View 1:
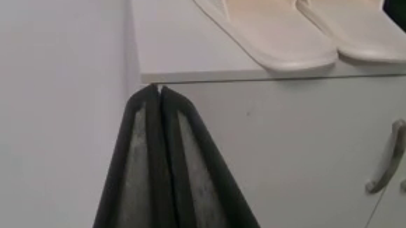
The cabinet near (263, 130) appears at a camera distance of 0.36 m.
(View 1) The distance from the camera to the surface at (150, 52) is 0.33 m.
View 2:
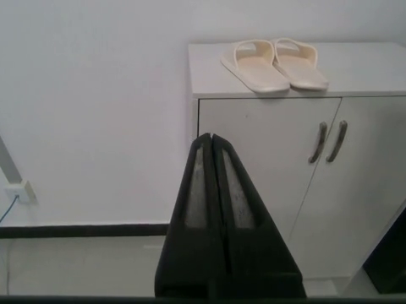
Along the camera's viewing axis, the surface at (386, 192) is 0.55 m out.
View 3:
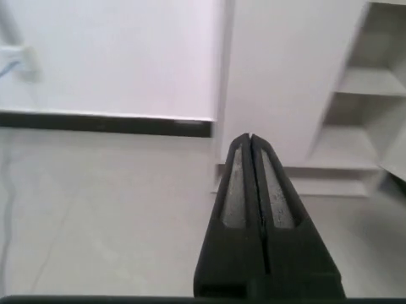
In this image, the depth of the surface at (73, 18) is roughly 0.65 m.
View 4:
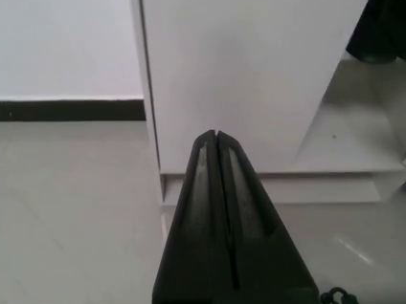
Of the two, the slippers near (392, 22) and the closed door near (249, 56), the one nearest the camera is the closed door.
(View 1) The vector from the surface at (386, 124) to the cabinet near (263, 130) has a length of 0.10 m.
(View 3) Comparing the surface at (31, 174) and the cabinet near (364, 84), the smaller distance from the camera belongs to the cabinet near (364, 84).
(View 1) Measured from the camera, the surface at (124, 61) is 0.57 m away.
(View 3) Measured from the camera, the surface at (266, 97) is 0.51 m away.
